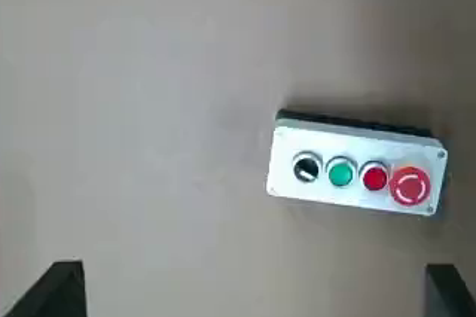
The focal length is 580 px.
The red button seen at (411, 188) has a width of 38 mm.
